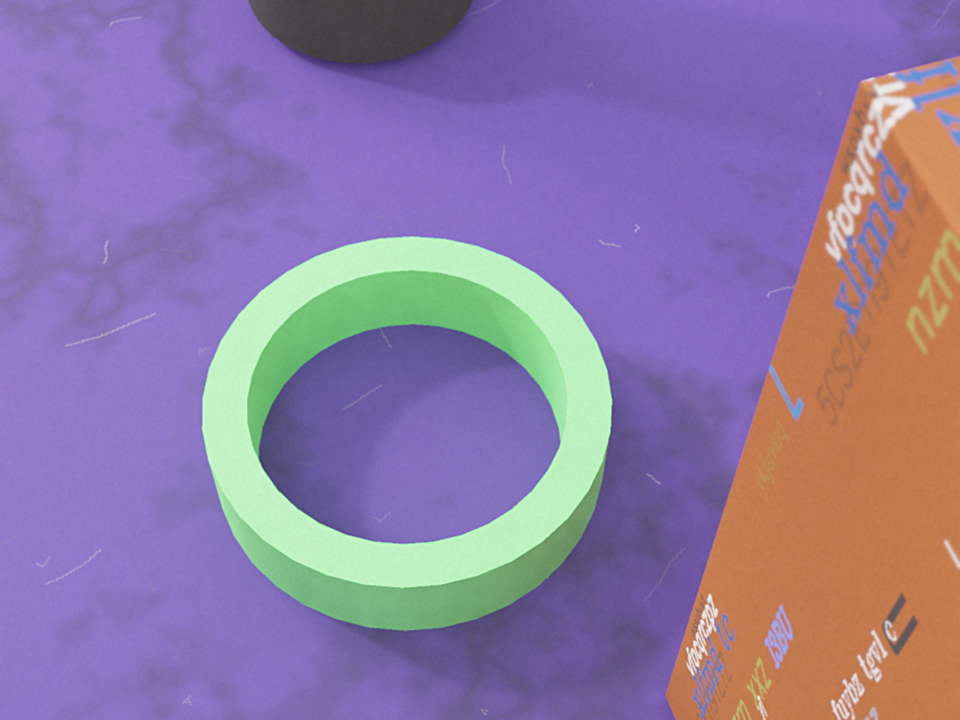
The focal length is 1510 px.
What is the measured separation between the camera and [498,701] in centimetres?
34.3

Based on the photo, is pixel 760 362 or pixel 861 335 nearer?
pixel 861 335

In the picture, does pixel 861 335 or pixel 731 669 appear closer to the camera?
pixel 861 335

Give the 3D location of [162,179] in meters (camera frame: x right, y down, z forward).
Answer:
(-0.089, -0.051, 0.425)

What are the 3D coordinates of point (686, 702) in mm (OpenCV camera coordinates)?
(45, 74, 327)

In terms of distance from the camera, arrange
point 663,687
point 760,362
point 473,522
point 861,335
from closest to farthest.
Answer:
point 861,335 → point 663,687 → point 473,522 → point 760,362

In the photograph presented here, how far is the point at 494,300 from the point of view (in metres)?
0.379

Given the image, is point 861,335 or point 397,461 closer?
point 861,335

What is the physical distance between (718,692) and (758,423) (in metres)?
0.084

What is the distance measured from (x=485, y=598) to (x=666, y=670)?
0.045 m

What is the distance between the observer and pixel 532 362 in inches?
15.17

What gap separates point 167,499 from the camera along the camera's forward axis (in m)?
0.370

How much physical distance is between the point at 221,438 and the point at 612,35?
18.6 centimetres

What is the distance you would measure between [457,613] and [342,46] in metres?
0.178

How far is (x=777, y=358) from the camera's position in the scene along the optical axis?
223 millimetres

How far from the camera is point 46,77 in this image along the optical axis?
1.461 feet

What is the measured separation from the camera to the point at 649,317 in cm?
40.1

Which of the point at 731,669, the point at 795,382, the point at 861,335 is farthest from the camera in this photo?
the point at 731,669

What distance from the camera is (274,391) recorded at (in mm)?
384

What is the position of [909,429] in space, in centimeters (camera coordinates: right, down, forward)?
(5.3, 0.9, 18.7)

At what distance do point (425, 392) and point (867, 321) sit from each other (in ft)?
0.679

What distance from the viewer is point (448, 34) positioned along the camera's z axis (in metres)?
0.457

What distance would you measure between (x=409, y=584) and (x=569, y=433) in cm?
5.3
